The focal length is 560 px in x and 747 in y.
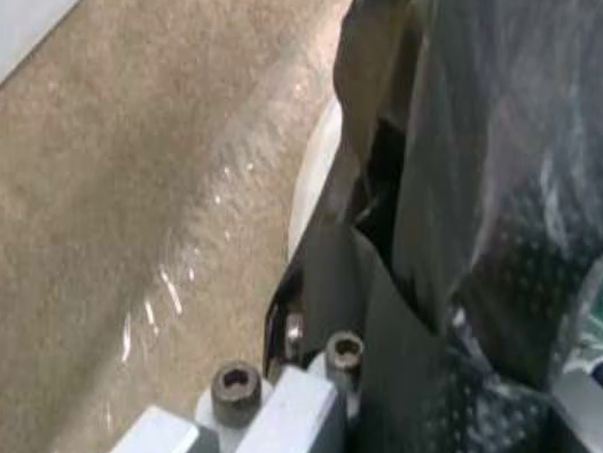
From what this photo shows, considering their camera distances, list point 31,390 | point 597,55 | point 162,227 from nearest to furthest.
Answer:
point 597,55
point 31,390
point 162,227

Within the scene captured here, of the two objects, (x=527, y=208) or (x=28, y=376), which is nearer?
(x=527, y=208)

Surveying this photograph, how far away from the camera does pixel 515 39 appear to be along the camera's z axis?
0.233ft

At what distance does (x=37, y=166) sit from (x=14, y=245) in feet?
0.14

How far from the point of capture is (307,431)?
0.265 ft

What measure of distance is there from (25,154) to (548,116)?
0.40 m

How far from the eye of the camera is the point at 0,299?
0.37 meters

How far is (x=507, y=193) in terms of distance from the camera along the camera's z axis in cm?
6.9

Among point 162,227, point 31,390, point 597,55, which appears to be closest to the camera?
point 597,55

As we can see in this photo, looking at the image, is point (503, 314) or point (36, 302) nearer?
point (503, 314)

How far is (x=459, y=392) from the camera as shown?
0.07 m

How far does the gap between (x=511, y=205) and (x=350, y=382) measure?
0.04 metres

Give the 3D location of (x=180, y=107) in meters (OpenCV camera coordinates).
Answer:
(-0.094, -0.070, 0.445)

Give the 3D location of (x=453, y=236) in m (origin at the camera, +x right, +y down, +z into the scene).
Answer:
(0.021, 0.001, 0.077)

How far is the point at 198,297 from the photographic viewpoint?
415mm

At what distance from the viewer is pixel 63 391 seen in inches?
14.61

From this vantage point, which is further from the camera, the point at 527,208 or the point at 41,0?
the point at 41,0

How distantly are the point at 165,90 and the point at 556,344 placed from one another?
1.340 feet

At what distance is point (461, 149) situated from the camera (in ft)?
0.25

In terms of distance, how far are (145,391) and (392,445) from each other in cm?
33.2

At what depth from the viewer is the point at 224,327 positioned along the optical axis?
0.42 meters

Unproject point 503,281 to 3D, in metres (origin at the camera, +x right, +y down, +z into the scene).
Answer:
(0.026, 0.005, 0.070)
